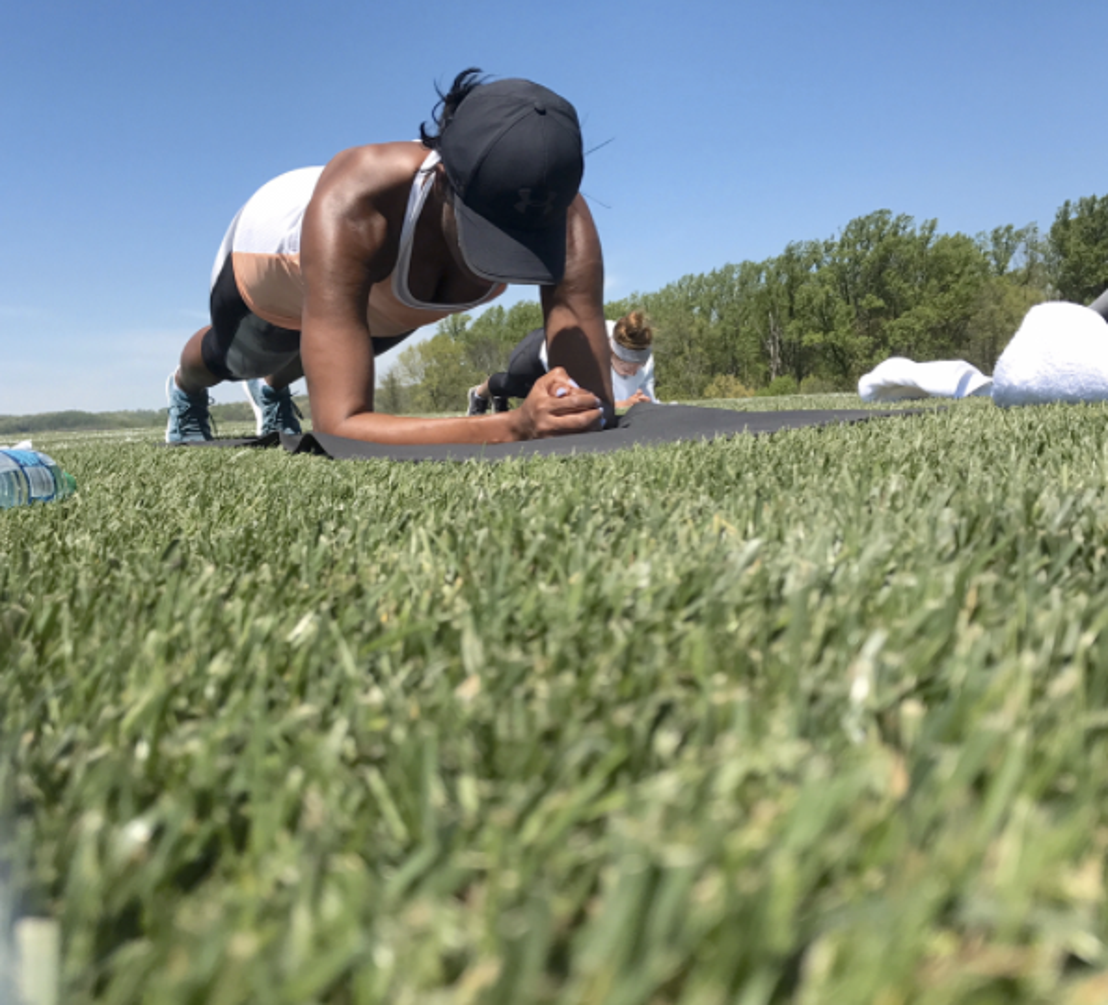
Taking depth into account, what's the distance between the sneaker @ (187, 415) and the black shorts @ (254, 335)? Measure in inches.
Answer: 19.0
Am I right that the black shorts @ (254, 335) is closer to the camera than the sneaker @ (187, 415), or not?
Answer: yes
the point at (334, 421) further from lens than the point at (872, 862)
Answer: yes
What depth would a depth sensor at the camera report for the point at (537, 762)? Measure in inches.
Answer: 24.3
